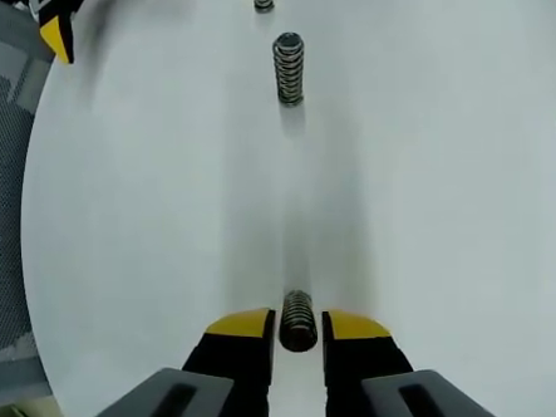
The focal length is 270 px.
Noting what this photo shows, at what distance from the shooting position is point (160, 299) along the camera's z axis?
154 mm

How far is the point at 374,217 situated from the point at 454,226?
0.060 meters

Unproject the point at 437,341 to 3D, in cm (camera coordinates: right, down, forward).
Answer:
(10.6, 9.2, 14.0)

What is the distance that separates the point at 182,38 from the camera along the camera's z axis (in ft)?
0.582

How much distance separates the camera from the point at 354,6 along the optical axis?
173 millimetres

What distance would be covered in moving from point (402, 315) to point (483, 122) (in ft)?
0.524

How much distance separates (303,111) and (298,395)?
18.6cm

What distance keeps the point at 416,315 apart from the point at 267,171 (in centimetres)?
13.2

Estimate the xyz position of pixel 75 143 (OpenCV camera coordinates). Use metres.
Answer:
(-0.172, -0.052, 0.173)

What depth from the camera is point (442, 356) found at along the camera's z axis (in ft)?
0.455

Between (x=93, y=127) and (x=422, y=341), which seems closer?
(x=422, y=341)

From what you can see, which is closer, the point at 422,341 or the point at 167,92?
the point at 422,341

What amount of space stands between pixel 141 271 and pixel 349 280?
5.24 inches

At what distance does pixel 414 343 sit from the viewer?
14.2 centimetres

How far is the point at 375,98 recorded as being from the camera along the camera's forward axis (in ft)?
0.530

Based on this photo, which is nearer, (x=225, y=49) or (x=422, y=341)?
(x=422, y=341)

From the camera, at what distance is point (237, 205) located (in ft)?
0.520

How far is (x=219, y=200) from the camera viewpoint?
0.523 feet

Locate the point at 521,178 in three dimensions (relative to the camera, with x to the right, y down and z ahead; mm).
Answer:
(198, -21, 148)

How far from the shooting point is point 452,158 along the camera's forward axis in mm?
154

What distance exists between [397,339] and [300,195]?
11.2 centimetres
